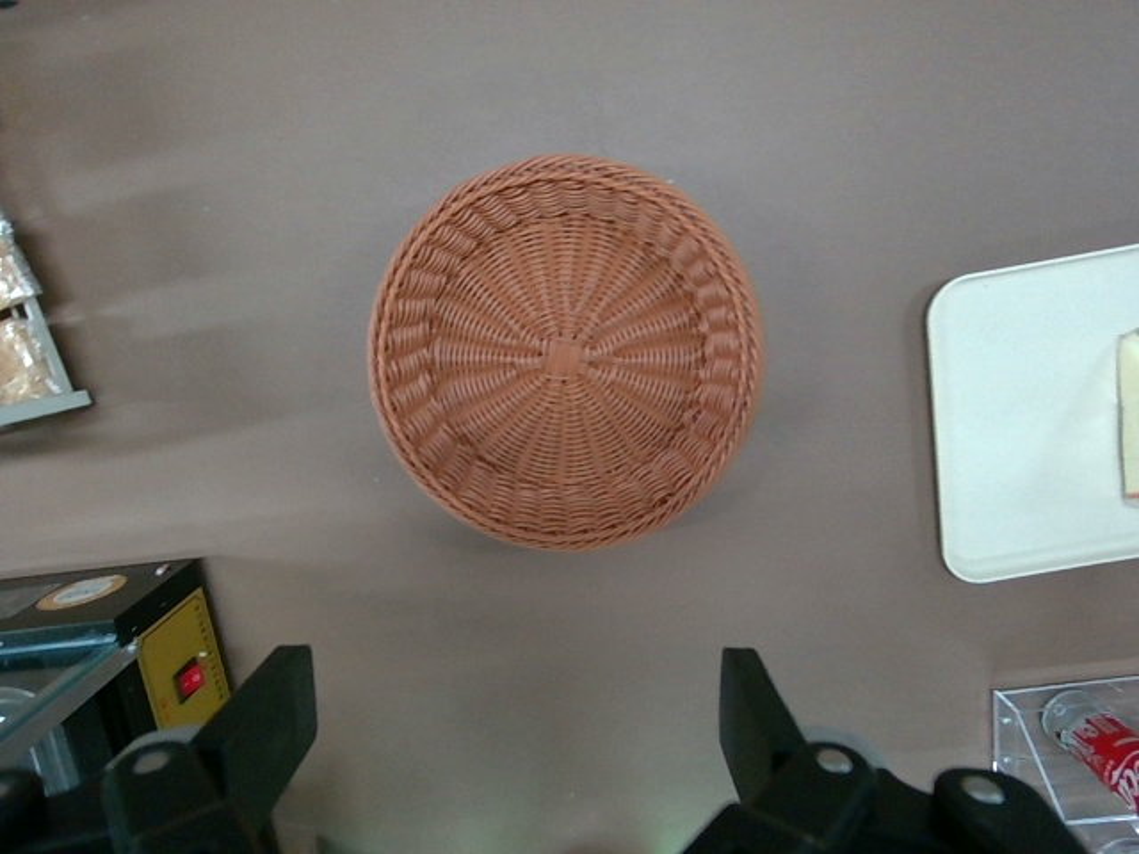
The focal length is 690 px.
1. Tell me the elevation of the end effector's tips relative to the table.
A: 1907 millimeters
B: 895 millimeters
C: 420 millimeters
C: 420 millimeters
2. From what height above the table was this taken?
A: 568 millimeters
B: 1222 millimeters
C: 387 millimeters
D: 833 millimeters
A: 568 millimeters
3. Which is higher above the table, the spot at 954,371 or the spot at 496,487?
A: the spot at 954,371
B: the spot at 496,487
B: the spot at 496,487
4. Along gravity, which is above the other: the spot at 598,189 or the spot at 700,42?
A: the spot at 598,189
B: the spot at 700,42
A: the spot at 598,189
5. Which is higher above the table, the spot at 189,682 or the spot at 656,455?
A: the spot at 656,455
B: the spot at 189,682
B: the spot at 189,682
